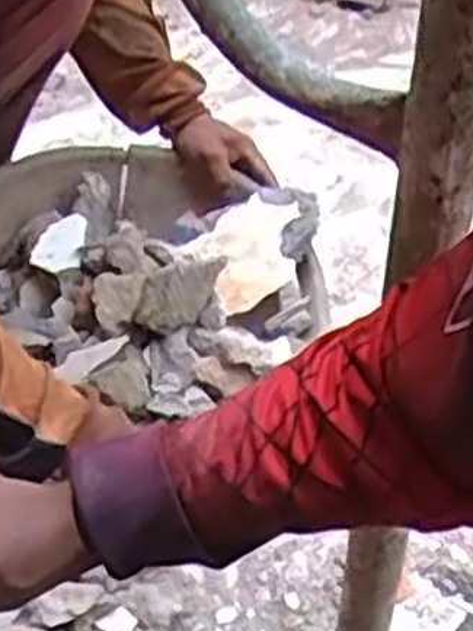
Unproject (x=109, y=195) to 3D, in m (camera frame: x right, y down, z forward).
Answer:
(-0.142, -0.133, 1.150)

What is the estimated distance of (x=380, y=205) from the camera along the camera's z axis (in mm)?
1302

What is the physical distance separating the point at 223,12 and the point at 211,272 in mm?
461

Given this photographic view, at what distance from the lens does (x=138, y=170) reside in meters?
1.16

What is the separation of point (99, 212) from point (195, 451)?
646 millimetres

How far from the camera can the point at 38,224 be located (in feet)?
3.75

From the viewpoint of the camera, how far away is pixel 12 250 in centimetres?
112.4

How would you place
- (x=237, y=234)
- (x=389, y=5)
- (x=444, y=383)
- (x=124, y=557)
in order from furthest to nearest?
(x=389, y=5) → (x=237, y=234) → (x=124, y=557) → (x=444, y=383)

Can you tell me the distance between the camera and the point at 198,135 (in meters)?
1.15

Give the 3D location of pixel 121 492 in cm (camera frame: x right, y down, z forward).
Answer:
(-6.1, 9.4, 53.7)

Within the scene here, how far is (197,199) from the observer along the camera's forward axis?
3.772ft

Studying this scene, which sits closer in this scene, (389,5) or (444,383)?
(444,383)

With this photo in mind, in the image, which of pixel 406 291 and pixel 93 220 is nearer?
pixel 406 291

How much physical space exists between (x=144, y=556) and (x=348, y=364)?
0.509ft

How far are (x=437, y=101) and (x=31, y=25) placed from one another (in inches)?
24.37

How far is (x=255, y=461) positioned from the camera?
515 millimetres

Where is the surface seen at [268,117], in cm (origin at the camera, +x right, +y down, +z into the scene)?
(4.4, -28.1, 149.4)

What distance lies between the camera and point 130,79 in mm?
1152

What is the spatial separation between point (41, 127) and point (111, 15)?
42.2cm

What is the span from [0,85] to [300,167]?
47.1 cm

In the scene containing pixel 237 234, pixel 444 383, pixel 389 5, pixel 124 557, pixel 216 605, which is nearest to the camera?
pixel 444 383

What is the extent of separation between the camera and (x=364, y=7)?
5.758 ft
